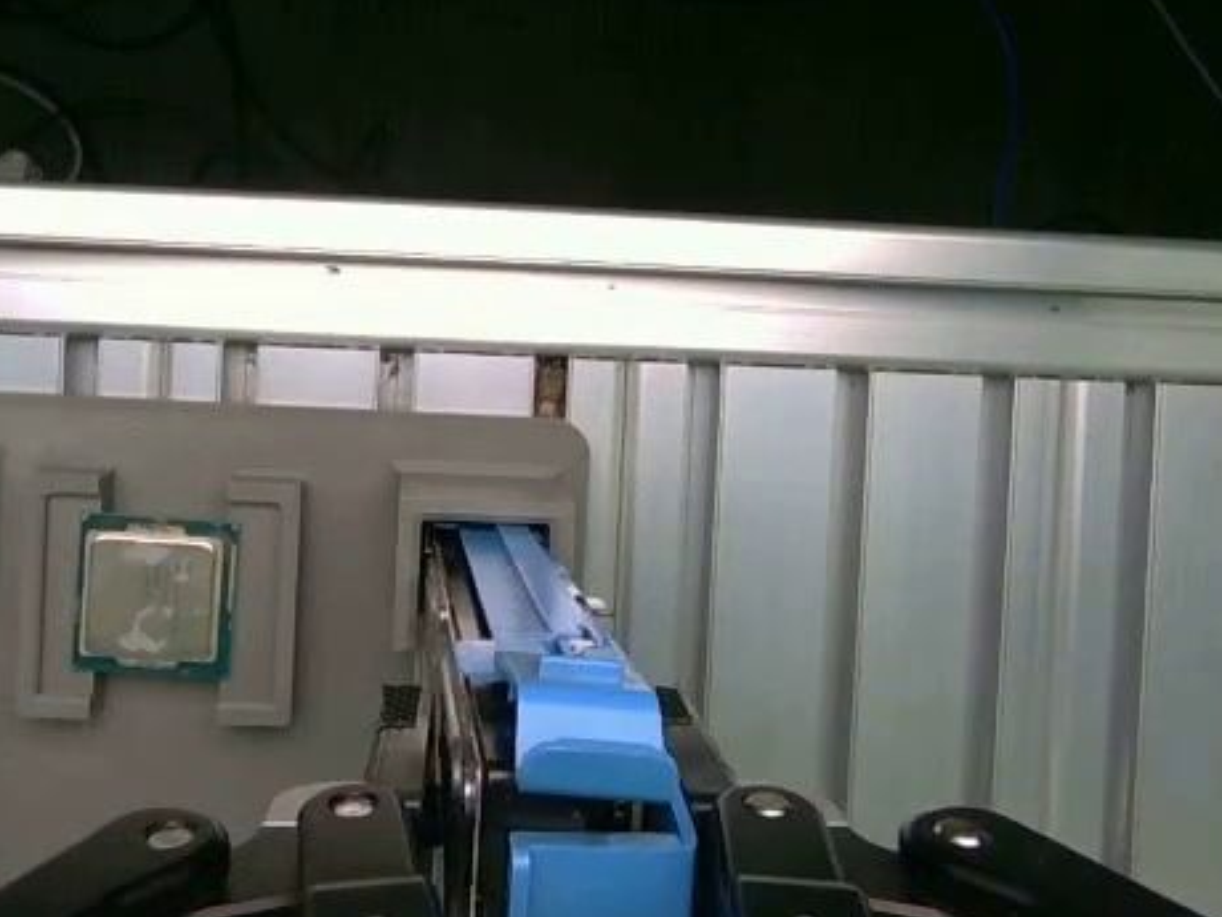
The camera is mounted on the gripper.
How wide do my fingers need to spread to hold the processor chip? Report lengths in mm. roughly 35 mm
